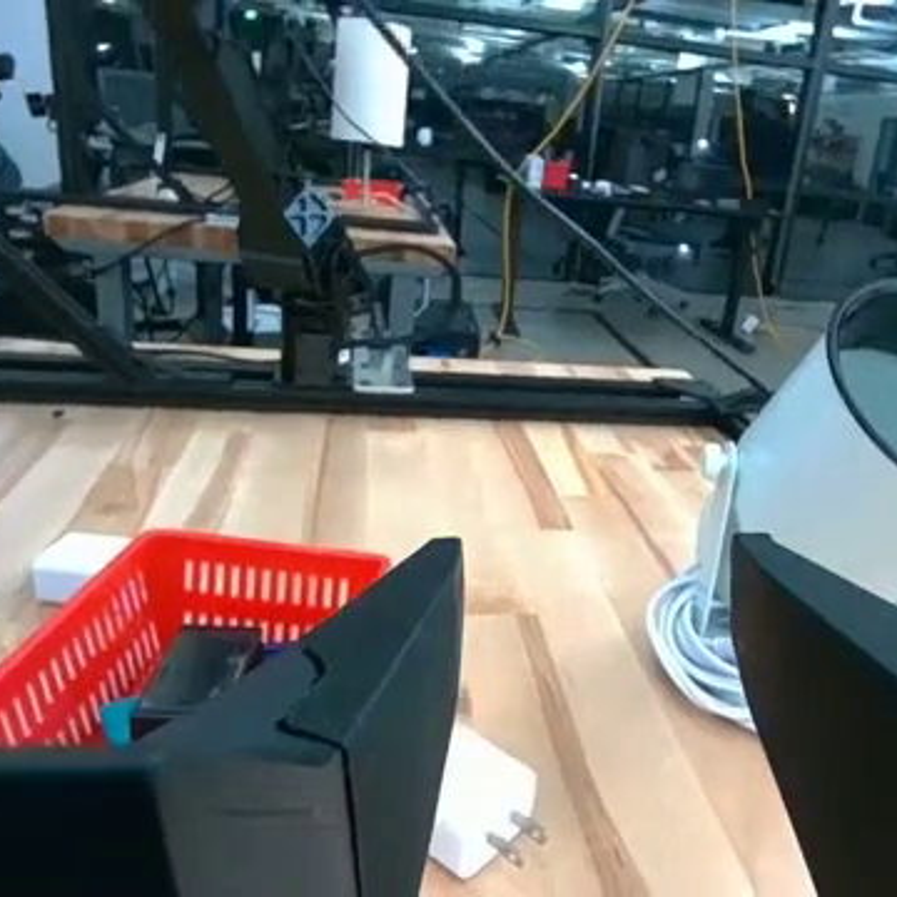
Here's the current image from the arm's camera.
The left/right gap between the gripper fingers and the white plug adapter near (479,811) measures 3.1 centimetres left.
The gripper's remaining advance to be level with the white plug adapter near (479,811) is 12.0 centimetres.
